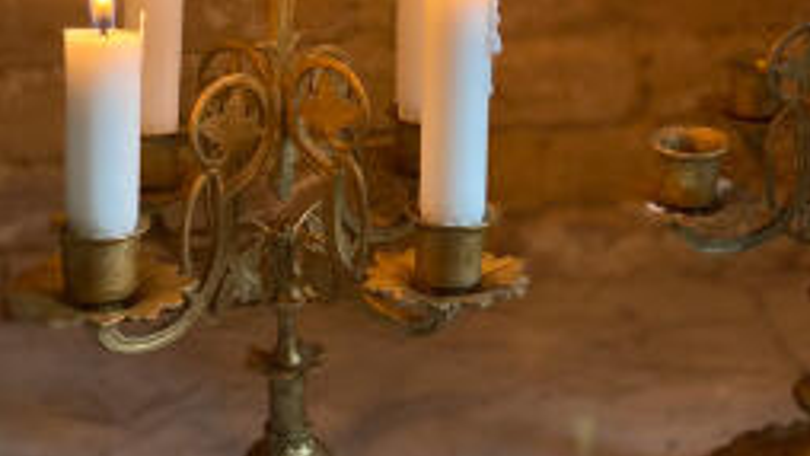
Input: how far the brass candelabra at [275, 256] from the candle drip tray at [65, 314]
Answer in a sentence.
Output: It's about 8.6 centimetres.
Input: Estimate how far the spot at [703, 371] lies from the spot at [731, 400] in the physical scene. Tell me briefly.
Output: Roughly 3.0 centimetres.
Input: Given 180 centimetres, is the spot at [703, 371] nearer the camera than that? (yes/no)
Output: yes
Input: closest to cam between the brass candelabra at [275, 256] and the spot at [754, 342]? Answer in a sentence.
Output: I'd say the brass candelabra at [275, 256].
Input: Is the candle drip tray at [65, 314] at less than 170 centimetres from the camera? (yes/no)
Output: yes
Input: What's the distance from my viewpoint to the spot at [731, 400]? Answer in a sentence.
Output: Its depth is about 107.7 centimetres.
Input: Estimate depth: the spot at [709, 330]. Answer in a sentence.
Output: That's 114.7 centimetres.
